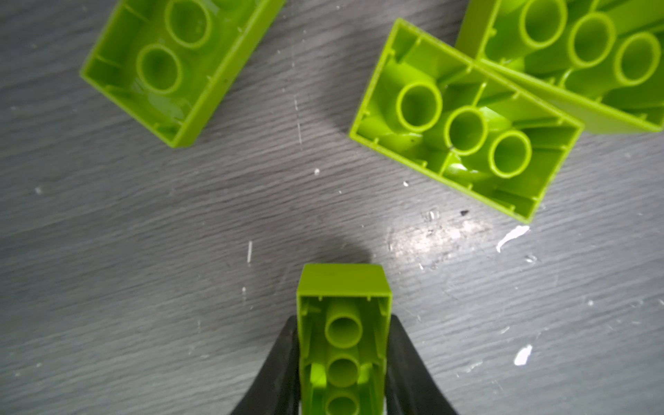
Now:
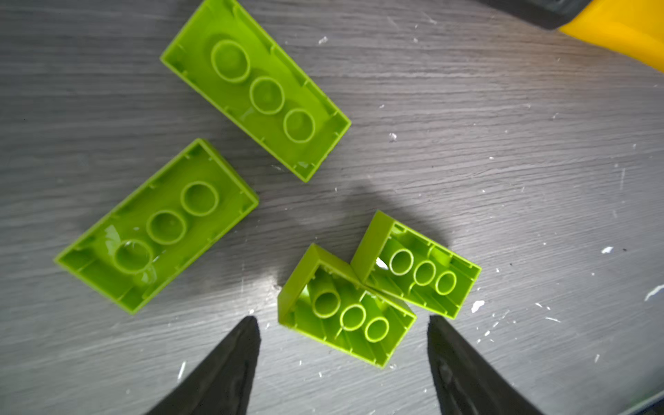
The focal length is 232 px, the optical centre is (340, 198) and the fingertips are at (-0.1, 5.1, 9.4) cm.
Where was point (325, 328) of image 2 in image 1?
[422, 152]
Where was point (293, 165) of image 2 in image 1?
out of view
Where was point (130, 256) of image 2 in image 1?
[158, 68]
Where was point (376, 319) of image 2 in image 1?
[506, 135]
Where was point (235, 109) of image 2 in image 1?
out of view
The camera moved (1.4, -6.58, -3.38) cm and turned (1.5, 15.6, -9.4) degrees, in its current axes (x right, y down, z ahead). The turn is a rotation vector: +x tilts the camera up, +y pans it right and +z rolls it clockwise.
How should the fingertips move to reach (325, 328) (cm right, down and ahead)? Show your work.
In image 1: (422, 152)
Lens distortion: small
Without the rotation = (422, 152) rotated by (-1.5, -15.6, 9.4) degrees = (361, 169)
Parallax in y = 169 - 328 = -159 px
Pixels from centre = 169 - 198 = -29 px
Depth = (focal length × move down - pixels from centre × move ahead) / parallax = (232 × (-6.58) - (-29) × (-3.38)) / (-159) = (-1526.56 - 98.02) / (-159) = -1624.58 / (-159) = 10.2 cm
Right of the camera ≈ -0.7 cm
Down from the camera ≈ 5.3 cm
Offset = (right, down, depth) - fingertips = (-0.7, 5.3, 10.2) - (-0.1, 5.1, 9.4) = (-0.6, 0.2, 0.8) cm
If I closed now, would that point be between the fingertips? maybe
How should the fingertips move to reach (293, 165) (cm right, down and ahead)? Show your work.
In image 1: out of view, so can't triangulate
Depth by eye ≈ 10.2 cm
Right of the camera ≈ -2.1 cm
Down from the camera ≈ -1.3 cm
Offset = (right, down, depth) - fingertips = (-2.1, -1.3, 10.2) - (-0.1, 5.1, 9.4) = (-2.0, -6.4, 0.8) cm
If I closed now, would that point be between the fingertips? no
